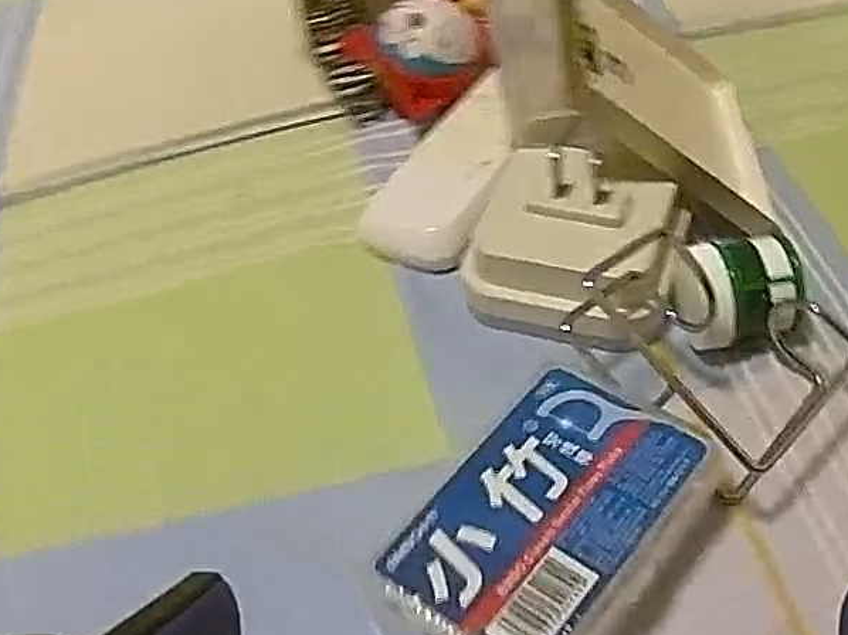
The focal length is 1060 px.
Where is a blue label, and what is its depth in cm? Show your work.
Position in the image: (543, 550)
Opposite edges: (471, 455), (620, 569)
Apparent size = sqrt((620 - 471)^2 + (569 - 455)^2) = 188 px
Physical size: about 4.7 cm
Distance from the camera = focal length * physical size / apparent size = 1060 * 4.7 / 188 = 26.5 cm
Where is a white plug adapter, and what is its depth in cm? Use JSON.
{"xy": [558, 238], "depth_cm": 31.7}
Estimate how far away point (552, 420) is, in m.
0.268
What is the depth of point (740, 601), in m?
0.264
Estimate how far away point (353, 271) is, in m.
0.350
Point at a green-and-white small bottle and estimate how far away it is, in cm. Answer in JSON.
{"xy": [742, 281], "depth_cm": 30.1}
